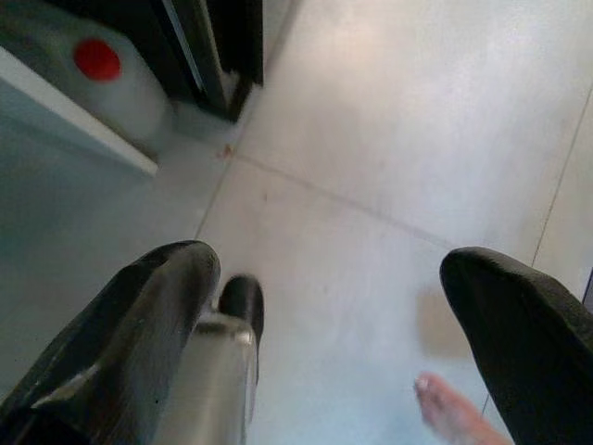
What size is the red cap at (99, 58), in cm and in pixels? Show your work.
Actual span ≈ 4.2 cm
Endpoints: (84, 74), (111, 47)
Span in the image = sqrt((111 - 84)^2 + (74 - 47)^2) = 38 px
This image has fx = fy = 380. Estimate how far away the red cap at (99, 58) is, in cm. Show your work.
Depth = focal length * actual span / span in the image = 380 * 4.2 / 38 = 42.0 cm
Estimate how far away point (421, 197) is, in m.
0.655
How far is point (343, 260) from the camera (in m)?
0.644
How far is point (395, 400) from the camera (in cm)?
64.3
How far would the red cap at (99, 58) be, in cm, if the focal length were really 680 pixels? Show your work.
Depth = focal length * actual span / span in the image = 680 * 4.2 / 38 = 75.2 cm
